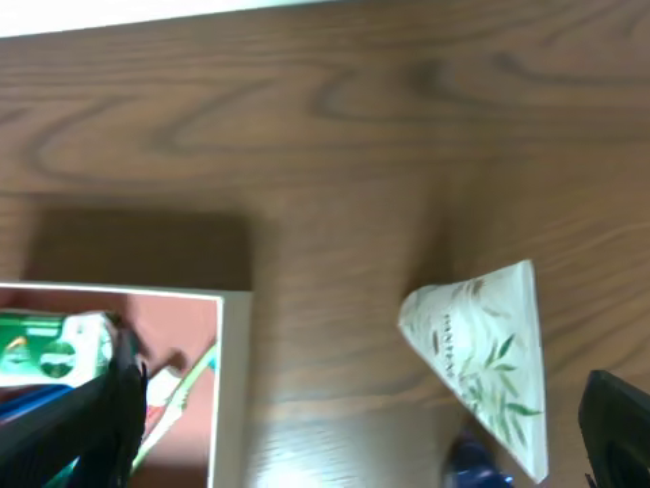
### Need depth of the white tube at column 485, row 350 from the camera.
0.178 m.

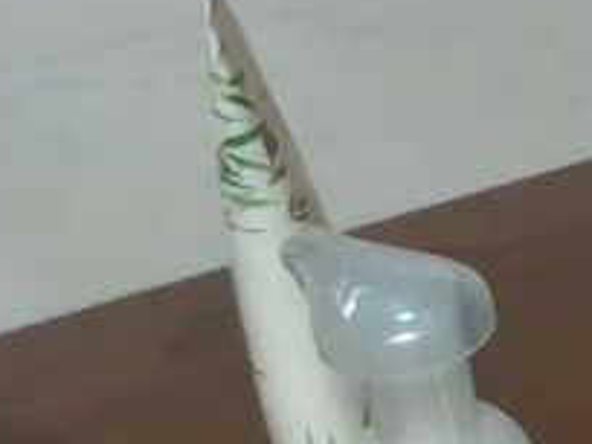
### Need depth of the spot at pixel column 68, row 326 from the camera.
0.610 m.

